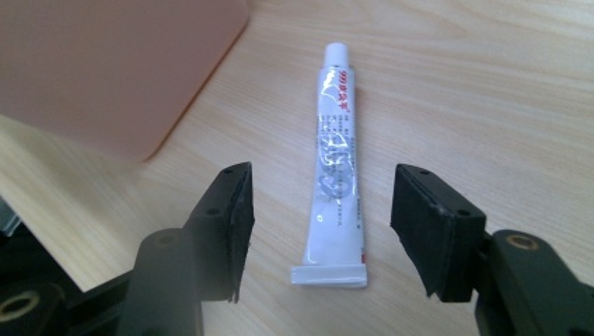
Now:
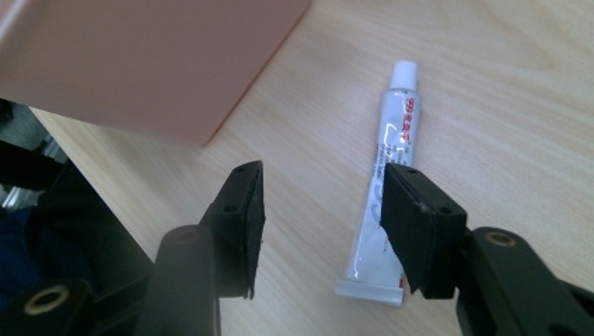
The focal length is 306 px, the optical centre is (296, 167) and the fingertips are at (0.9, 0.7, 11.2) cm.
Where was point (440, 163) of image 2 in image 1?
[382, 132]
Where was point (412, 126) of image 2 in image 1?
[348, 96]
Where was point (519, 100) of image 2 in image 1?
[445, 66]
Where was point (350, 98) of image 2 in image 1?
[291, 91]
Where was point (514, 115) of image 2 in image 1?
[444, 79]
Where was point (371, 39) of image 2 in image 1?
[306, 40]
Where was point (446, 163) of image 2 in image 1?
[387, 131]
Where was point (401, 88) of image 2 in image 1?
[334, 65]
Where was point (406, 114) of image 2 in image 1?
[341, 85]
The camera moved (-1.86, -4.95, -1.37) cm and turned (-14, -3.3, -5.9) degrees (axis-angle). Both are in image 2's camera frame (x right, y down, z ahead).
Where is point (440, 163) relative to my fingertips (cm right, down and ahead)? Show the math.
In image 1: (382, 132)
Lens distortion: small
With the camera's turn undone = (382, 132) rotated by (14, 3.3, 5.9) degrees = (414, 62)
Disparity in y = 62 - 163 = -101 px
Pixels from centre = 62 - 167 = -105 px
Depth = (focal length * move down - pixels from centre * move ahead) / disparity = (306 * (-4.95) - (-105) * (-1.37)) / (-101) = (-1514.7 - 143.85) / (-101) = -1658.55 / (-101) = 16.4 cm
Right of the camera = (x - centre x) * depth / focal length = (440 - 296) * 16.4 / 306 = 7.7 cm
Down from the camera = (y - centre y) * depth / focal length = (163 - 167) * 16.4 / 306 = -0.2 cm
Offset = (right, down, depth) - fingertips = (7.7, -0.2, 16.4) - (0.9, 0.7, 11.2) = (6.8, -0.9, 5.2) cm
Between the fingers? no
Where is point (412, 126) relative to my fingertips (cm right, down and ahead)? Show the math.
In image 1: (348, 96)
Lens distortion: small
With the camera's turn undone = (348, 96) rotated by (14, 3.3, 5.9) degrees = (384, 17)
Disparity in y = 17 - 126 = -109 px
Pixels from centre = 17 - 167 = -150 px
Depth = (focal length * move down - pixels from centre * move ahead) / disparity = (306 * (-4.95) - (-150) * (-1.37)) / (-109) = (-1514.7 - 205.5) / (-109) = -1720.2 / (-109) = 15.8 cm
Right of the camera = (x - centre x) * depth / focal length = (412 - 296) * 15.8 / 306 = 6.0 cm
Down from the camera = (y - centre y) * depth / focal length = (126 - 167) * 15.8 / 306 = -2.1 cm
Offset = (right, down, depth) - fingertips = (6.0, -2.1, 15.8) - (0.9, 0.7, 11.2) = (5.1, -2.8, 4.6) cm
Between the fingers? no
